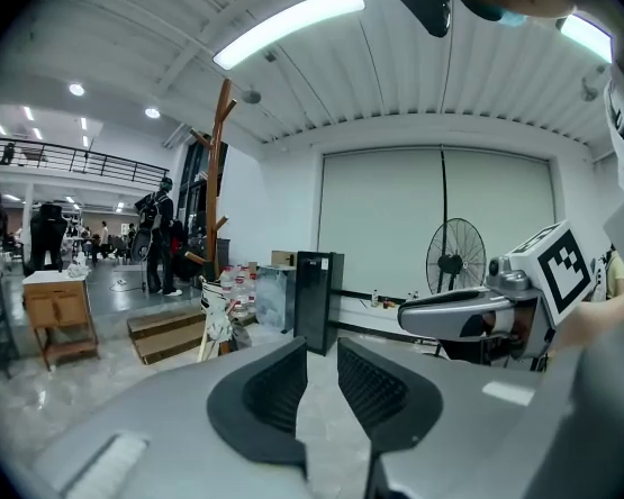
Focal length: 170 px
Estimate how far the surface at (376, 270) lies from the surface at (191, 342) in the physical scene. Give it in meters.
About 2.270 meters, straight-line.
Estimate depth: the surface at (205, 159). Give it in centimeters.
About 442.4 centimeters.
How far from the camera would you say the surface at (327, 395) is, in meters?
1.018 meters.
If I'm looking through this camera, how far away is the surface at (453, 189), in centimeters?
Around 163.7 centimeters.
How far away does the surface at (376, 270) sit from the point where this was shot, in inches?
I'd estimate 82.7 inches.
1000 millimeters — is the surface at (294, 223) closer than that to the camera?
No
